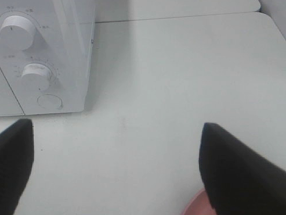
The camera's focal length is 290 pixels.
axial distance tip to the knobs at x=17, y=32: 7.9in
L/R of the knobs at x=17, y=32 w.r.t. gripper: left
